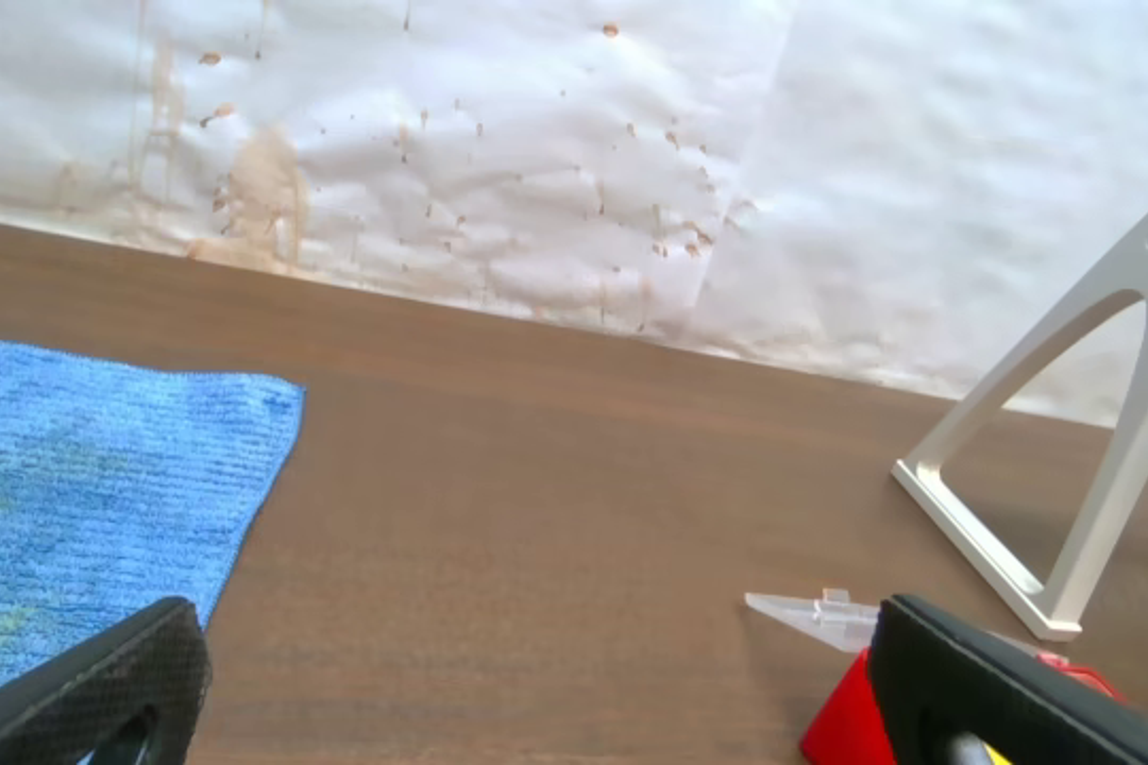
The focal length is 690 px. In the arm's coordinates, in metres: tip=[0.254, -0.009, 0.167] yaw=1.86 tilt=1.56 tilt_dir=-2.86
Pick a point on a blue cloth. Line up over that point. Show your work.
Blue cloth: pixel (64, 474)
Spot straight below the gripper: below the image
Error right in the image: about -0.196 m
Error up in the image: about 0.188 m
Image right, in the arm's axes = (cos(yaw), sin(yaw)) = (cos(1.86), sin(1.86)) = (-0.285, 0.958)
Image up, in the arm's axes = (-sin(yaw), cos(yaw)) = (-0.958, -0.285)
Move = error right * image right + error up * image up = -0.196 * (-0.285, 0.958) + 0.188 * (-0.958, -0.285) = (-0.124, -0.241) m
Goal = tip + move = (0.254, -0.009) + (-0.124, -0.241) = (0.130, -0.250) m
Length of the move = sqrt((-0.124)^2 + (-0.241)^2) = 0.271 m
Lined up to begin with (within 0.02 m)? 0.271 >= 0.02, so no
